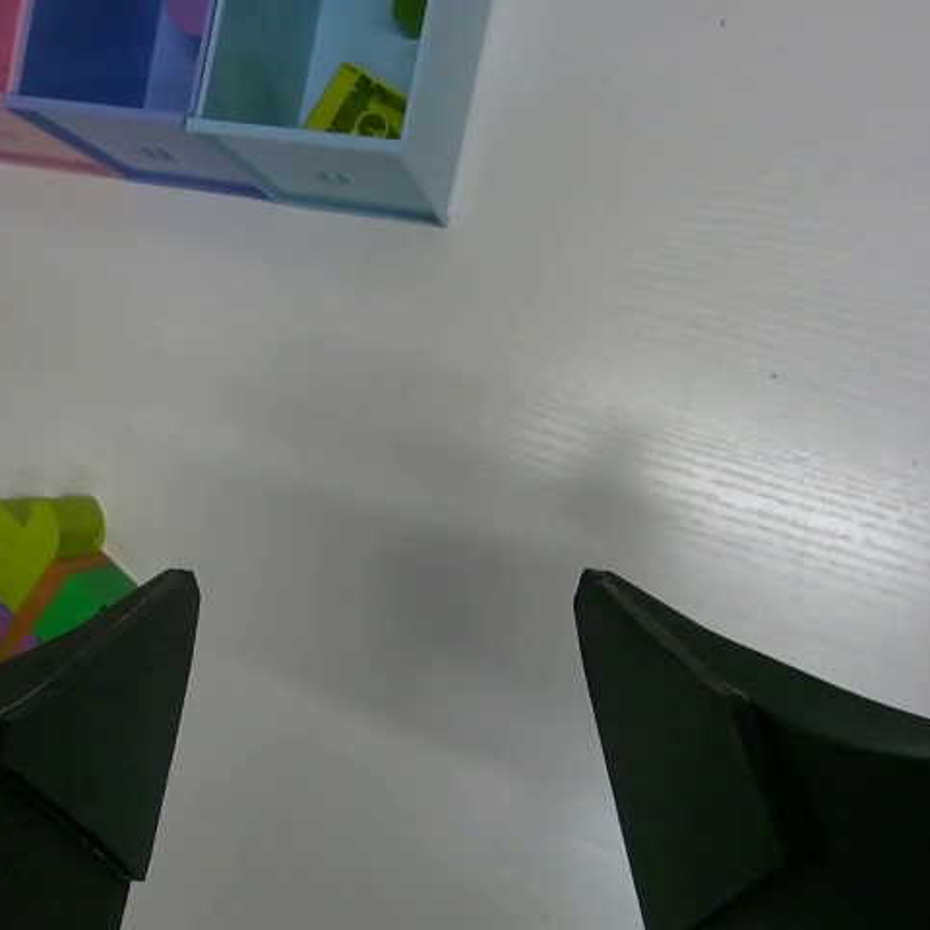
From the fingertips, how far forward (along the gripper axis) is the green brick at [95, 589]? Answer: 89 millimetres
Would the gripper have to move left or right to meet the yellow-green lego at [22, 533]? Answer: left
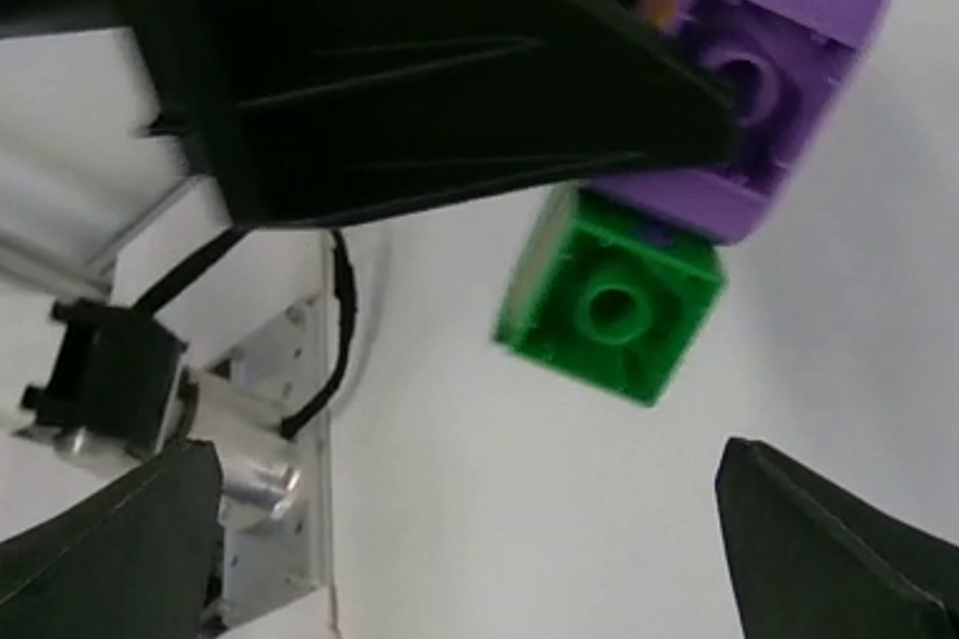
From the fingertips, how far forward (along the gripper axis) is the green brick at [610, 295]? Answer: 45 millimetres
Would the gripper have to move left or right to meet the green brick at [610, 295]? Answer: right
